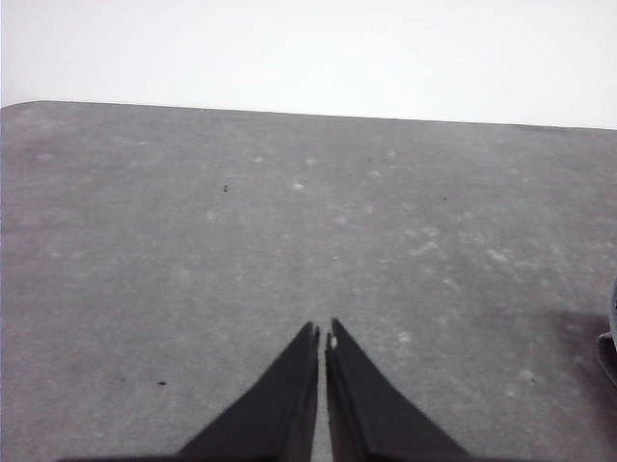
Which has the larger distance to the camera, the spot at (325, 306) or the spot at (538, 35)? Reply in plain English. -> It would be the spot at (538, 35).
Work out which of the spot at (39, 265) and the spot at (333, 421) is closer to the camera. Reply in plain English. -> Looks like the spot at (333, 421).
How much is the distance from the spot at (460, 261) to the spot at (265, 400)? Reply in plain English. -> Roughly 0.323 m in a straight line.
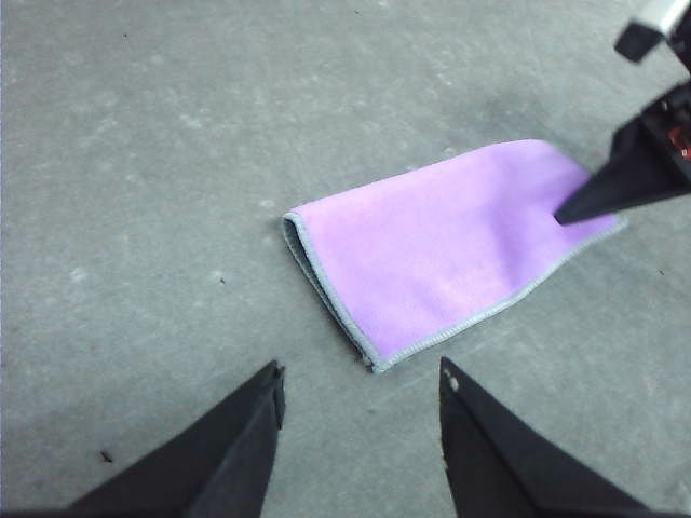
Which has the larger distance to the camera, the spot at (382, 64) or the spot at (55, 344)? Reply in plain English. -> It would be the spot at (382, 64).
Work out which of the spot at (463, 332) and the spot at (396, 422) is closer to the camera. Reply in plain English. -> Looks like the spot at (396, 422).
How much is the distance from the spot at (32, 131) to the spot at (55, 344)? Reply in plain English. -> Roughly 0.163 m in a straight line.
